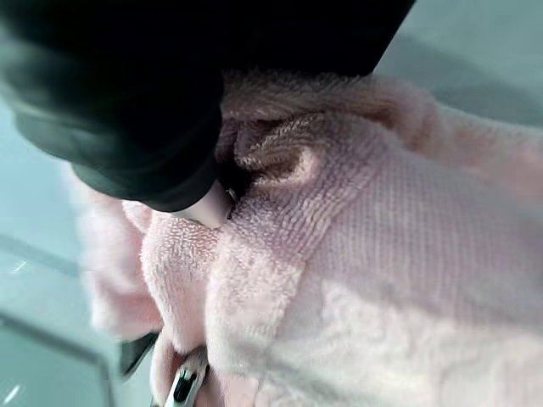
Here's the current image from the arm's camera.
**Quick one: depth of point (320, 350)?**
10.4 cm.

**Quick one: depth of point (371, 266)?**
9.4 cm.

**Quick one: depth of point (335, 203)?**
8.9 cm.

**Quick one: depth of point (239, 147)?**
8.6 cm.

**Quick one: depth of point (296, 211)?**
9.0 cm.

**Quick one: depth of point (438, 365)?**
9.5 cm.

